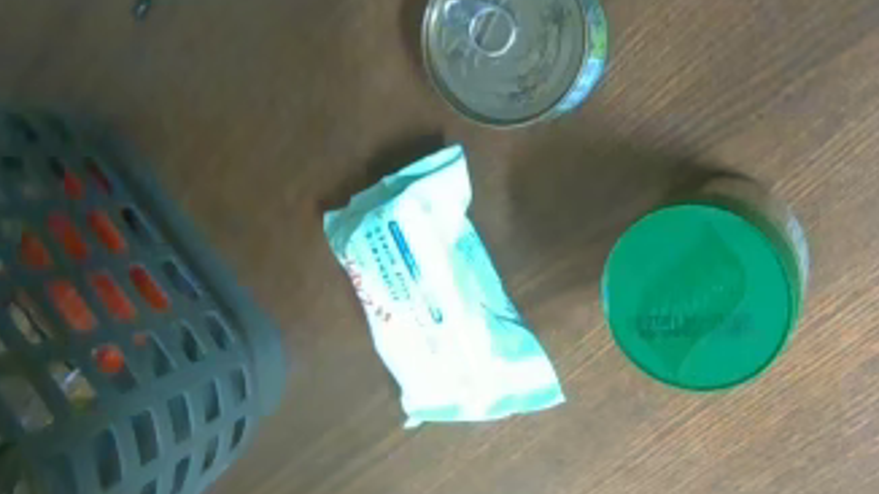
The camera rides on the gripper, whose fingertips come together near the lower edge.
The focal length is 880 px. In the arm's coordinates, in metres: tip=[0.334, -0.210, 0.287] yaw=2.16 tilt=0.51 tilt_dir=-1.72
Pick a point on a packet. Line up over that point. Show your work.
Packet: pixel (457, 344)
Spot straight below the gripper: (734, 215)
Gap right in the image ≈ -0.119 m
Gap up in the image ≈ -0.071 m
Image right, in the arm's axes = (cos(yaw), sin(yaw)) = (cos(2.16), sin(2.16)) = (-0.556, 0.831)
Image up, in the arm's axes = (-sin(yaw), cos(yaw)) = (-0.831, -0.556)
Move = gap right × image right + gap up × image up = -0.119 × (-0.556, 0.831) + (-0.071) × (-0.831, -0.556) = (0.125, -0.059) m
Target = tip + move = (0.334, -0.210) + (0.125, -0.059) = (0.459, -0.269) m
Distance to move = √(0.125² + (-0.059)²) = 0.138 m
Lined up already (within 0.02 m)? 0.138 ≥ 0.02, so no
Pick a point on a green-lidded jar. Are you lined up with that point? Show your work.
Green-lidded jar: pixel (707, 260)
Spot straight below the gripper: (734, 215)
Gap right in the image ≈ -0.008 m
Gap up in the image ≈ -0.015 m
Image right, in the arm's axes = (cos(yaw), sin(yaw)) = (cos(2.16), sin(2.16)) = (-0.556, 0.831)
Image up, in the arm's axes = (-sin(yaw), cos(yaw)) = (-0.831, -0.556)
Move = gap right × image right + gap up × image up = -0.008 × (-0.556, 0.831) + (-0.015) × (-0.831, -0.556) = (0.017, 0.002) m
Target = tip + move = (0.334, -0.210) + (0.017, 0.002) = (0.351, -0.208) m
Distance to move = √(0.017² + 0.002²) = 0.017 m
Lined up (within 0.02 m)? 0.017 < 0.02, so yes
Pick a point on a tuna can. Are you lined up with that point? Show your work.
Tuna can: pixel (516, 33)
Spot straight below the gripper: (734, 215)
Gap right in the image ≈ -0.096 m
Gap up in the image ≈ 0.063 m
Image right, in the arm's axes = (cos(yaw), sin(yaw)) = (cos(2.16), sin(2.16)) = (-0.556, 0.831)
Image up, in the arm's axes = (-sin(yaw), cos(yaw)) = (-0.831, -0.556)
Move = gap right × image right + gap up × image up = -0.096 × (-0.556, 0.831) + 0.063 × (-0.831, -0.556) = (0.001, -0.115) m
Target = tip + move = (0.334, -0.210) + (0.001, -0.115) = (0.335, -0.325) m
Distance to move = √(0.001² + (-0.115)²) = 0.115 m
Lined up (within 0.02 m)? 0.115 ≥ 0.02, so no
